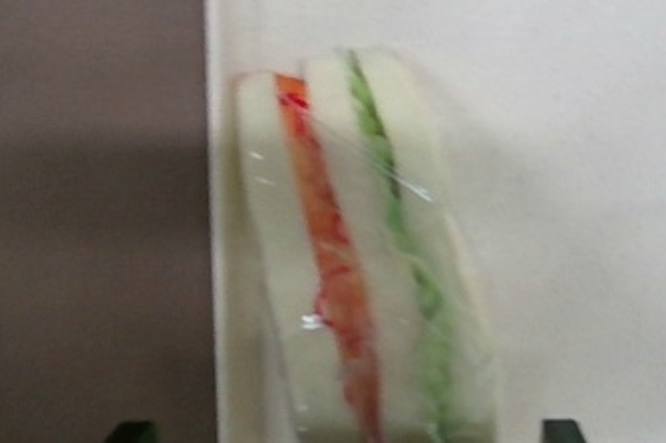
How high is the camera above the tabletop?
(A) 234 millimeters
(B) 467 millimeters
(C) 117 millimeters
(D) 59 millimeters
(A)

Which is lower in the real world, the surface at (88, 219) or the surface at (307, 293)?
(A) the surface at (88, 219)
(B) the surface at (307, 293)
(A)

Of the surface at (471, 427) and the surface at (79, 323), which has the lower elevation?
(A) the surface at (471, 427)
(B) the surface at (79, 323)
(B)

